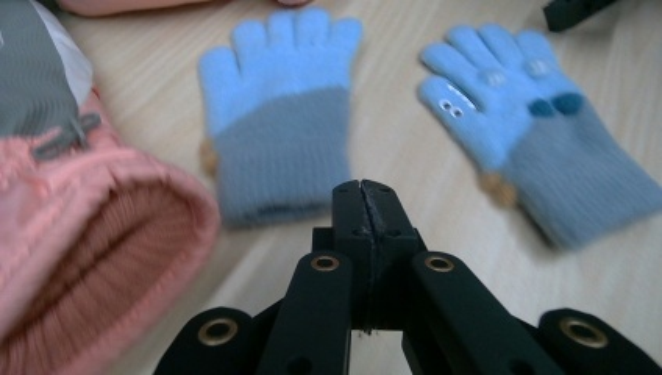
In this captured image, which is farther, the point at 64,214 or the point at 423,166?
the point at 423,166

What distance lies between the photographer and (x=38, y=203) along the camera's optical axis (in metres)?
0.093

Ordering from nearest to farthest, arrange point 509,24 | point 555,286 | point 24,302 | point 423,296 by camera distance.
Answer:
point 423,296 < point 24,302 < point 555,286 < point 509,24

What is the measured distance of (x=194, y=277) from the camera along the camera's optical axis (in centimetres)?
13.5

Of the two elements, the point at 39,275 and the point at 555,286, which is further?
the point at 555,286

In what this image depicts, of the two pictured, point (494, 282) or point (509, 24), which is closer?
point (494, 282)

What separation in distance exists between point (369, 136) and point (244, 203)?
0.071m

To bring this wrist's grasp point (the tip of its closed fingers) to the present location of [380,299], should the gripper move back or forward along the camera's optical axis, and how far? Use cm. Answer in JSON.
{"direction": "back", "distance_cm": 3.7}

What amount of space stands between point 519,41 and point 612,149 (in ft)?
0.274

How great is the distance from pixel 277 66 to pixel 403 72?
7.0 cm

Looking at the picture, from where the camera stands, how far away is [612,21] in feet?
0.705

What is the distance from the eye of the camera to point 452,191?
6.15 inches

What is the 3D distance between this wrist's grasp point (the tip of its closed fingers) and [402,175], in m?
0.053

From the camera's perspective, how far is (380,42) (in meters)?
0.200

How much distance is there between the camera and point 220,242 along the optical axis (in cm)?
14.2

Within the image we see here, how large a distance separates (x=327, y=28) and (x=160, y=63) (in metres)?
0.095

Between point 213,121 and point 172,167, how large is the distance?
61 mm

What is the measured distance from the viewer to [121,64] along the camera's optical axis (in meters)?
0.186

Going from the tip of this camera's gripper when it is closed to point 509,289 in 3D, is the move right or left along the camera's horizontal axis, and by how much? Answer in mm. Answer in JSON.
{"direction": "right", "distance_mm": 63}

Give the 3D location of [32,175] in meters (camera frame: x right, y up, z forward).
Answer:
(-0.092, 0.004, 0.103)

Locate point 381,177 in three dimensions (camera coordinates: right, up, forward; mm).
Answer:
(24, 5, 159)

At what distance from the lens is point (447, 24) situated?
210 mm

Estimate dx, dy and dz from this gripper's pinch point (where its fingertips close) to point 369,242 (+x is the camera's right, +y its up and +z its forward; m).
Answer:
(-0.001, -0.005, -0.038)

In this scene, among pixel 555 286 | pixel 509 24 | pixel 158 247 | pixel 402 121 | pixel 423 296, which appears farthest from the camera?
pixel 509 24

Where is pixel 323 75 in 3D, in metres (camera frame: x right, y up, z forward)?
(-0.004, 0.057, 0.171)

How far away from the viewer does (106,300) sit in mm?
110

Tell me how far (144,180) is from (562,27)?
0.240m
